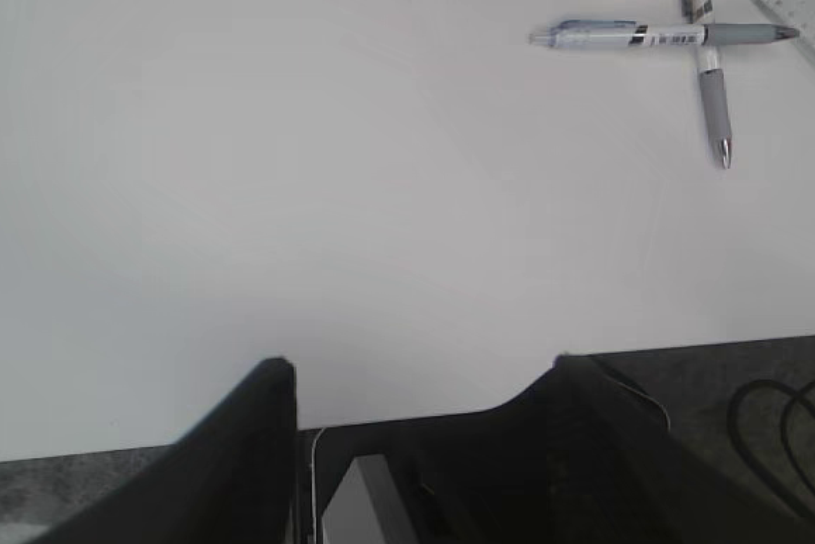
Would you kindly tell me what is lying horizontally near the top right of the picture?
A pen with a grey grip
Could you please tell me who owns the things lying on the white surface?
I can't tell who owns them from the photo.
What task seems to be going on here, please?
Possibly tidying or picking up pens
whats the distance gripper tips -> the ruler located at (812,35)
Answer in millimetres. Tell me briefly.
399 mm.
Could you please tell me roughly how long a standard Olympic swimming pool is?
A standard Olympic swimming pool is 50 metres long.
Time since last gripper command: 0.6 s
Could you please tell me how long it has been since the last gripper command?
It has been 0.6 seconds since the last gripper command.
